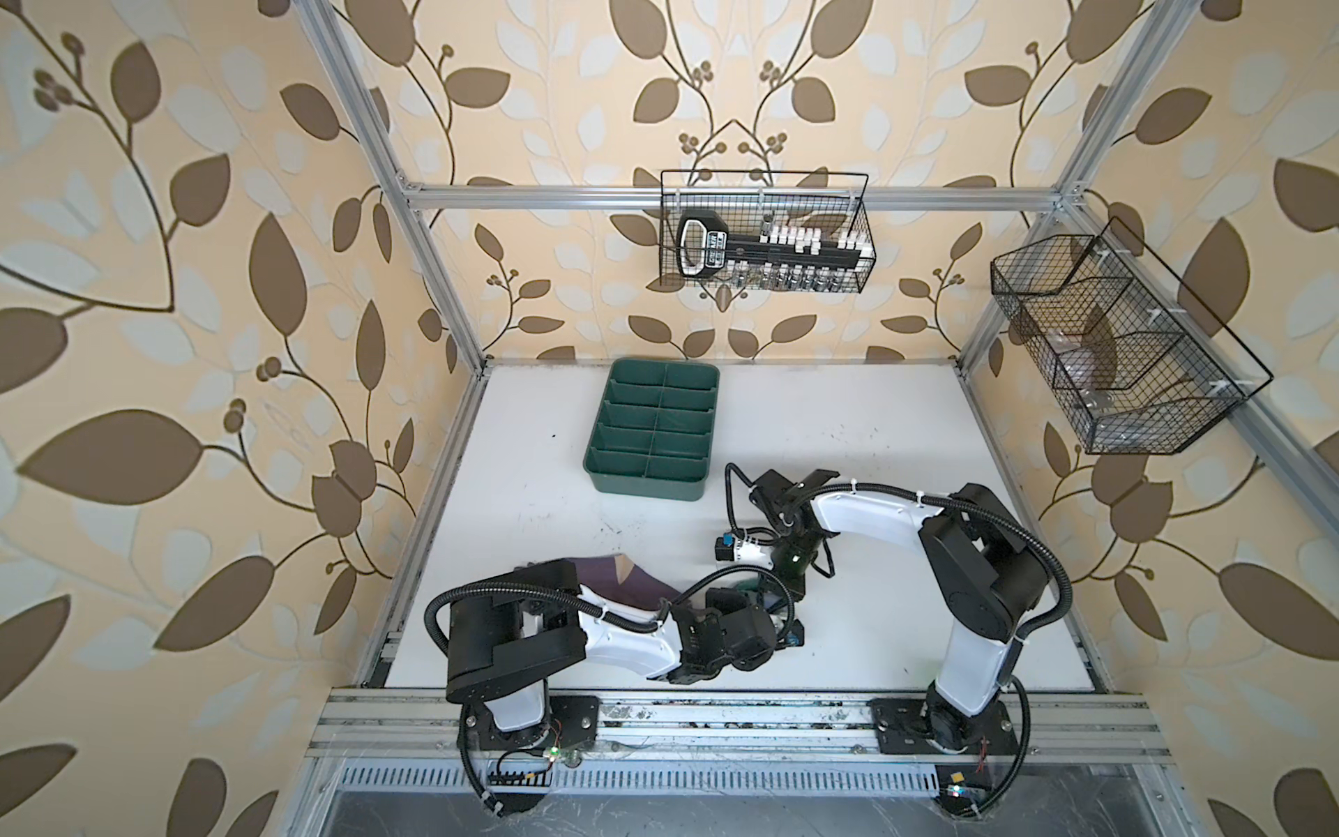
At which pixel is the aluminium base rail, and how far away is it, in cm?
(365, 744), 73.6 cm
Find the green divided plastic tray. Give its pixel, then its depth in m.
(648, 439), 1.006 m
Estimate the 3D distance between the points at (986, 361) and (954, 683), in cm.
82.5
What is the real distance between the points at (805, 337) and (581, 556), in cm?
69.9
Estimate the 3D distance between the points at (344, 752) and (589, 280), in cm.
88.7
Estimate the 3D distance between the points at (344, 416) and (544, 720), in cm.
54.9
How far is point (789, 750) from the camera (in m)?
0.74
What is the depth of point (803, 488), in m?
0.71
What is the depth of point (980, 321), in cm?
116.4
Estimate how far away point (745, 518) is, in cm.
80.8
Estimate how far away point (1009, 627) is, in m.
0.47
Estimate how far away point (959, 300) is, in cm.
112.1
